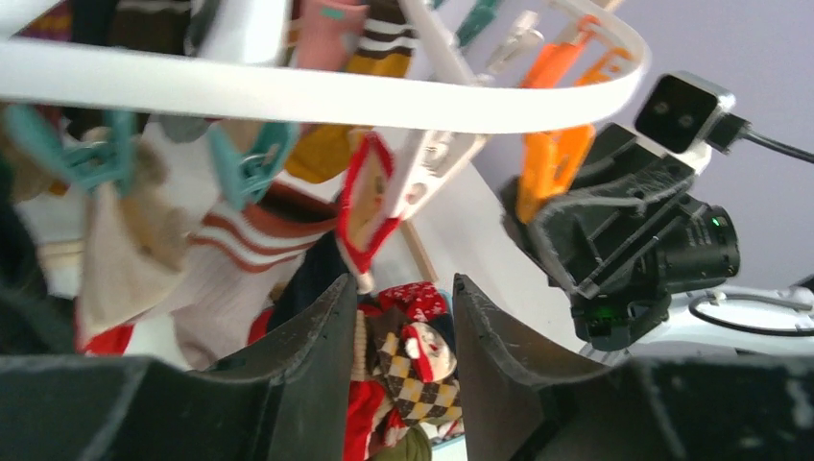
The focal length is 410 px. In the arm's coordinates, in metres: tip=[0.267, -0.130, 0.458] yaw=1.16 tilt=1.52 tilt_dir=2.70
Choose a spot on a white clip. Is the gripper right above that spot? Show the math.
White clip: at (432, 168)
Going straight down, the gripper lands at: (227, 452)
Gap right in the image: about 0.019 m
Gap up in the image: about 0.072 m
Image right, in the arm's axes = (cos(yaw), sin(yaw)) = (cos(1.16), sin(1.16)) = (0.399, 0.917)
Image up, in the arm's axes = (-sin(yaw), cos(yaw)) = (-0.917, 0.399)
Move = gap right * image right + gap up * image up = 0.019 * (0.399, 0.917) + 0.072 * (-0.917, 0.399) = (-0.058, 0.046) m
New position = tip + move = (0.267, -0.130) + (-0.058, 0.046) = (0.209, -0.084) m
Length of the move = sqrt((-0.058)^2 + 0.046^2) = 0.074 m
Lined up (within 0.02 m)? 0.074 >= 0.02, so no
